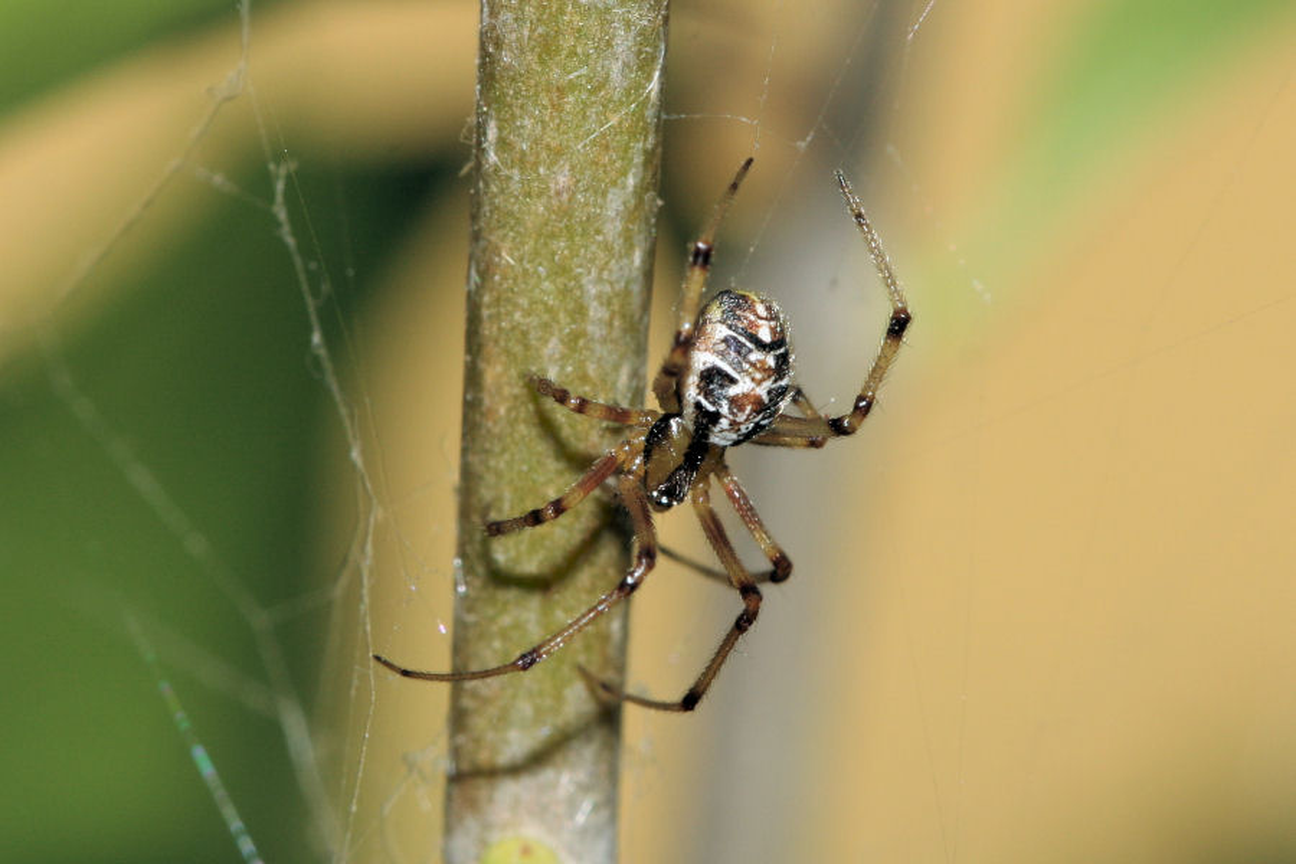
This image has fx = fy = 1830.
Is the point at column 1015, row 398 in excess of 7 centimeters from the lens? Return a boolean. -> false
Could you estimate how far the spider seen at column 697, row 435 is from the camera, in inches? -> approx. 1.4 inches
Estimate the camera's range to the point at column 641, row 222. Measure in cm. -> approx. 2.3 centimeters
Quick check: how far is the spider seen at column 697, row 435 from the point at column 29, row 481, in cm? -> approx. 1.3 centimeters
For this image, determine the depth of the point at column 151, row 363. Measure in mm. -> approx. 29 millimeters
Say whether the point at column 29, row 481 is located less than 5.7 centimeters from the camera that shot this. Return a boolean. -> true
